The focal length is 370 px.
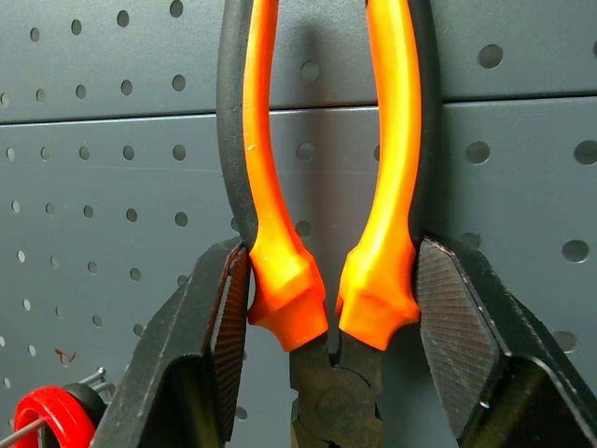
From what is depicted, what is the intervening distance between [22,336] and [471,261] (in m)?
0.237

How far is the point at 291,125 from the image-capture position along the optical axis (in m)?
0.122

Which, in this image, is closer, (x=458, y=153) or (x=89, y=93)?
(x=458, y=153)

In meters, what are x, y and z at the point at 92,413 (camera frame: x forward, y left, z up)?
(0.150, 0.083, -0.079)

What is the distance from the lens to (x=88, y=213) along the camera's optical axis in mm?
169

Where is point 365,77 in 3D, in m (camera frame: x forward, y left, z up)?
(0.110, -0.022, 0.044)

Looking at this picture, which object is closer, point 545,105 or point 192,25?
point 545,105

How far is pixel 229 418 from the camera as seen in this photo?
7.1 cm

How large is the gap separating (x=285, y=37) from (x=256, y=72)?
4.5 centimetres

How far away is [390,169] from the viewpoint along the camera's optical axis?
0.083 m

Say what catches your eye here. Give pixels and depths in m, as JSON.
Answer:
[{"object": "handle bases", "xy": [382, 187], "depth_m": 0.084}]

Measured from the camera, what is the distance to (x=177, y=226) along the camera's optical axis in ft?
0.485

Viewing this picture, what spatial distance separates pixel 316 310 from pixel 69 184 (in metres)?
0.143

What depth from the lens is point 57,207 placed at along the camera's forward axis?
175 mm

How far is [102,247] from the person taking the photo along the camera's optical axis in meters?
0.167

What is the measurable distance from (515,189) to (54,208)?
0.635 feet

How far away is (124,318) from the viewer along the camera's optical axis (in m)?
0.169

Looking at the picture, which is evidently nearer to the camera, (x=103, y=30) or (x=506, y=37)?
(x=506, y=37)
